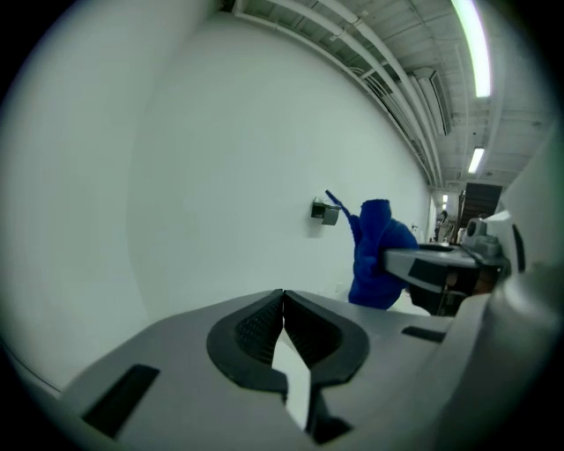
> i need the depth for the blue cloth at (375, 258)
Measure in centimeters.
12.3 cm.
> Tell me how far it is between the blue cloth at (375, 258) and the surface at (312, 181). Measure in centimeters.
77.3 cm.
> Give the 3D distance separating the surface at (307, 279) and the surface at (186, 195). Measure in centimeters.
91.7 cm.
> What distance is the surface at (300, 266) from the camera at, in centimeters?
88.4 cm.
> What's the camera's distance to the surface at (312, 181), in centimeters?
82.2 cm.
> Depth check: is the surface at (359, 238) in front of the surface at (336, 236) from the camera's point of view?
Yes.
